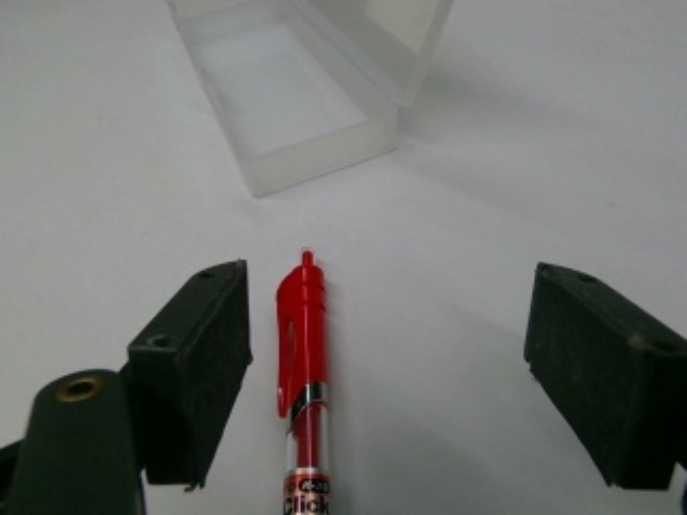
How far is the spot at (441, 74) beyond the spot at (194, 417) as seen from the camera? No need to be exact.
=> approx. 18 cm
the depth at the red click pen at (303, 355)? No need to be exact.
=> approx. 14 cm
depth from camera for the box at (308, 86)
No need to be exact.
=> approx. 26 cm
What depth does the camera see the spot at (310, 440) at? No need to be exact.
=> approx. 12 cm
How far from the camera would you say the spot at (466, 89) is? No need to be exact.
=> approx. 24 cm
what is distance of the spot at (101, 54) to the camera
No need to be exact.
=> approx. 31 cm
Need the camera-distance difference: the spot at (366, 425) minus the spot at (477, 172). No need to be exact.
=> approx. -7 cm
